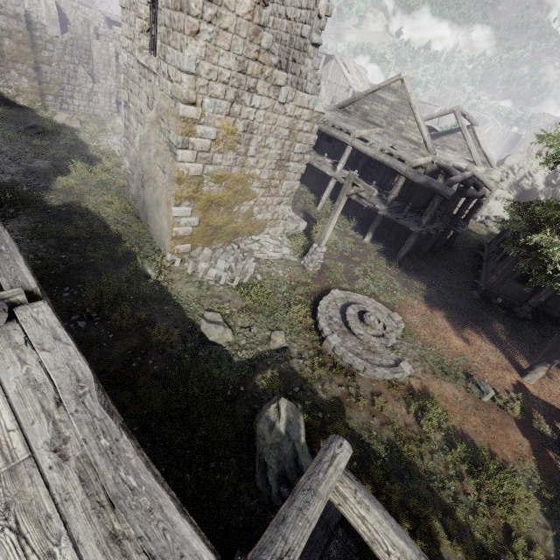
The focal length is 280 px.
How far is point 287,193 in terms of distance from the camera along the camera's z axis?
43.9 ft

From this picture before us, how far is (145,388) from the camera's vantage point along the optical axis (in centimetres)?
708

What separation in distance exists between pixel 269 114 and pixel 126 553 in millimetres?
11480

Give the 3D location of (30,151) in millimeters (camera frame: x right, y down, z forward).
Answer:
(-14331, -7354, 16062)

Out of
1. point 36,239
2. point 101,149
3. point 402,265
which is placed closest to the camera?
point 36,239

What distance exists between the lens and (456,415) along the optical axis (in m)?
9.25

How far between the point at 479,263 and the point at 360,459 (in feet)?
58.9

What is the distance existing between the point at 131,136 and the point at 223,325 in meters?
9.55

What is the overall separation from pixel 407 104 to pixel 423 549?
67.4 ft

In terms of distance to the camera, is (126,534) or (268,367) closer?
(126,534)

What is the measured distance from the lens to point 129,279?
33.5 ft

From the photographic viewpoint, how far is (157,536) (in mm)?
2688

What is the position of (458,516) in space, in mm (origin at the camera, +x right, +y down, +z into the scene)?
(4312, 5732, 6781)

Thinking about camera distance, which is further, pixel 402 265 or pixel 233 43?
pixel 402 265

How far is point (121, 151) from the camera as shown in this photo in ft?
59.2

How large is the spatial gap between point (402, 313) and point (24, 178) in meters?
19.4

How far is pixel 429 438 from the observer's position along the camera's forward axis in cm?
826

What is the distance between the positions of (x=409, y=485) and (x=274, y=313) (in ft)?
20.9

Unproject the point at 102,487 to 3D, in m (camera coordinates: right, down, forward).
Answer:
(-1.86, 2.18, 2.94)

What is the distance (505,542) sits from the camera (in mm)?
6746

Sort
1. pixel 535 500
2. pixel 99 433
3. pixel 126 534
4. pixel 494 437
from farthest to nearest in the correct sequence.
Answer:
pixel 494 437
pixel 535 500
pixel 99 433
pixel 126 534

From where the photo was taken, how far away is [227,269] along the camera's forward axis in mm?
11695

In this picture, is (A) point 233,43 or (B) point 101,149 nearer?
(A) point 233,43
